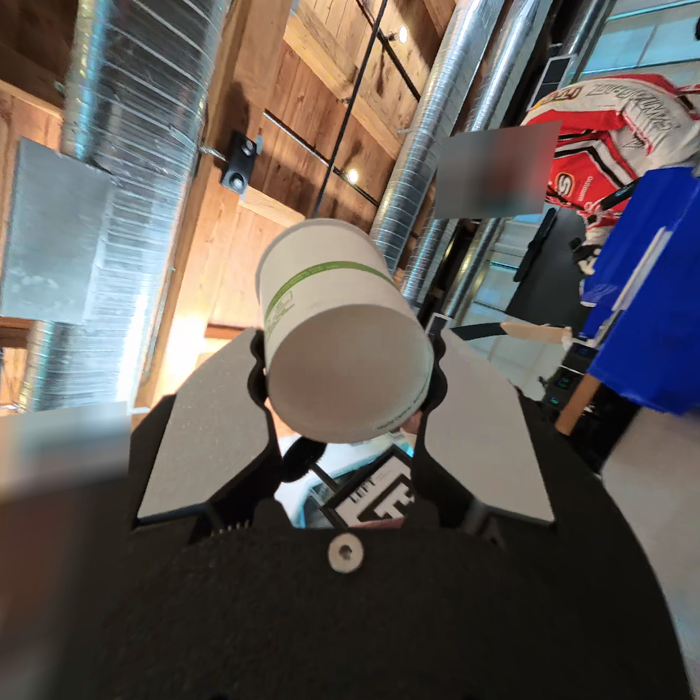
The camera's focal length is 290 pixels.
Could you estimate how far the point at (453,429) is from the camera? Tell me briefly.
The camera is 7.7 cm from the point at (453,429).
What distance separates the point at (453,429) from the point at (436,6)? Tell me briefly.
About 444.4 cm, straight-line.
Quick one: depth of the point at (391,0)? Tell me briefly.
Maybe 261.6 cm.
Depth of the point at (216,179) minus depth of the point at (329,369)? Tell me briefly.
Close to 169.2 cm.
